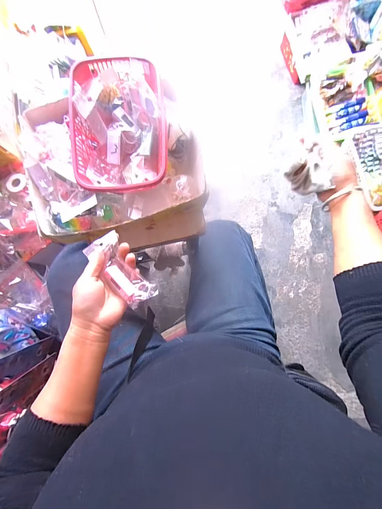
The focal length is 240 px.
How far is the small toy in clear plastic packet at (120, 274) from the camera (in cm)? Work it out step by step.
Edge pixels: (97, 239), (144, 301)
Actual span: about 11.9 cm
Span in the image = sqrt((144 - 97)^2 + (301 - 239)^2) = 78 px
Depth = focal length * actual span / span in the image = 240 * 11.9 / 78 = 36.6 cm
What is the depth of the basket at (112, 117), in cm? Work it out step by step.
Edge pixels: (118, 57), (118, 193)
Actual span: about 23.0 cm
Span in the image = 193 - 57 = 136 px
Depth = focal length * actual span / span in the image = 240 * 23.0 / 136 = 40.6 cm
